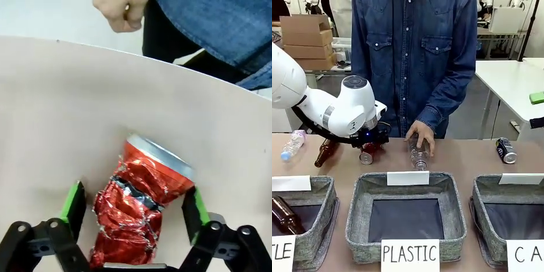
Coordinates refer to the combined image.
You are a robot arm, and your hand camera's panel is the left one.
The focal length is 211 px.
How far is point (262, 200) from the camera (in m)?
0.161
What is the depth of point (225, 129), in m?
0.156
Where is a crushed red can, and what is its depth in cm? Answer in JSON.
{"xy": [138, 215], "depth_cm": 12.1}
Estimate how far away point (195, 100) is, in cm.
15.4
